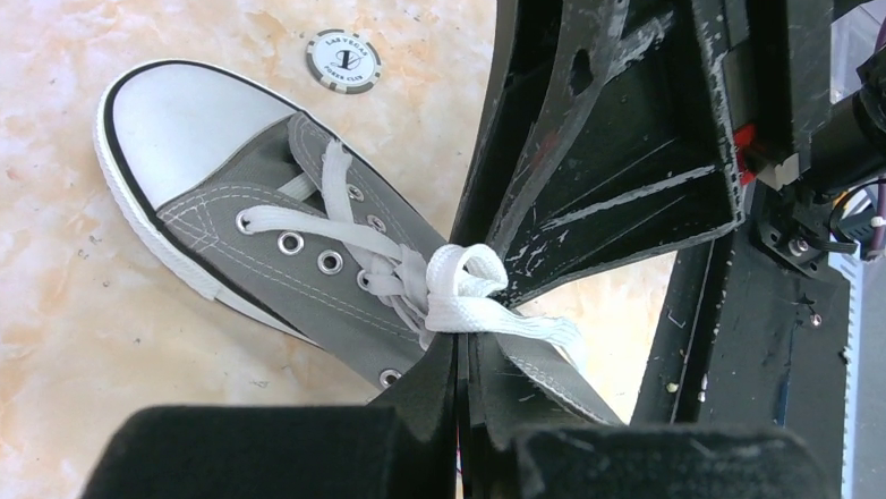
If the items were listed from top to bottom as they appear in the image, would the round token @ (x=343, y=60) come before the shoe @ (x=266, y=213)?
Options: yes | no
Answer:
yes
Of the statements the shoe is nearer or the round token @ (x=343, y=60) is nearer, regarding closeness to the lens, which one is an error?
Options: the shoe is nearer | the round token is nearer
Answer:
the round token is nearer
Which side edge of the image is the shoe not close to, left or right?
Options: right | left
Answer:
right
With the camera held level facing north, which way from centre lies the shoe, east or west?
Options: west | east
Answer:
west
